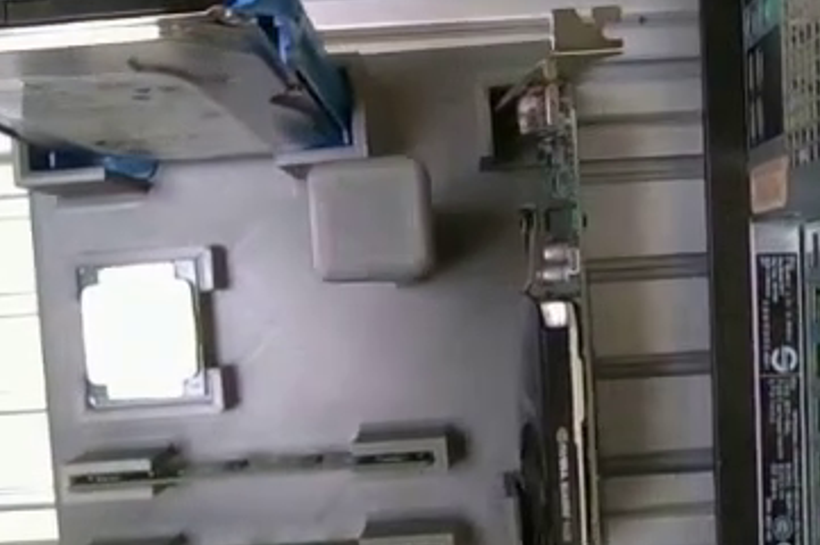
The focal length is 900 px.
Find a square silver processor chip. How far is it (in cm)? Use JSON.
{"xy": [137, 305], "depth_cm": 33.9}
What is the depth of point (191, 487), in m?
0.35
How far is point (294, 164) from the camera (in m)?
0.32
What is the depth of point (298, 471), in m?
0.35
